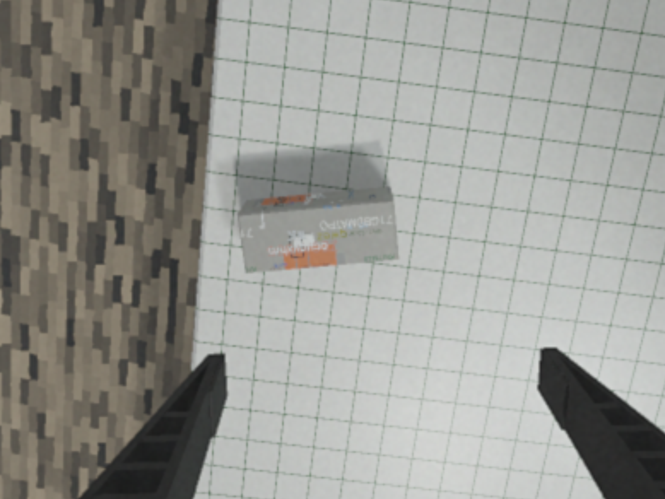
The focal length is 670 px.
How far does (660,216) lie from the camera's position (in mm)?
277

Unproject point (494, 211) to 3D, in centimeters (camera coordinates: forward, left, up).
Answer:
(27.9, -6.8, 1.6)

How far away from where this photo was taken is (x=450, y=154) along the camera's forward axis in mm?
272

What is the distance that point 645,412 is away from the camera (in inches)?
11.95

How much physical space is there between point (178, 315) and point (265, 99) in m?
0.85

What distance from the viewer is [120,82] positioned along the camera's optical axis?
970 mm

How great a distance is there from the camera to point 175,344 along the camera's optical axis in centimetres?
108.7

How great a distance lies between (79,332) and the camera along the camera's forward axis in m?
1.09

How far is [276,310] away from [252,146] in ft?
0.24

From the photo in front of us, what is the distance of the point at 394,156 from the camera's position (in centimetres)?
27.3

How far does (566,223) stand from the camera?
0.28 meters

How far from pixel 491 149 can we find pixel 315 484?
0.17m

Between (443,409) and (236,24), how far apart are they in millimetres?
189

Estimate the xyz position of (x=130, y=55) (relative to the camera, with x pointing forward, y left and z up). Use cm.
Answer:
(95.9, 29.0, 28.0)

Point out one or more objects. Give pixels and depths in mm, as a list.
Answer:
- box (318, 229): 256 mm
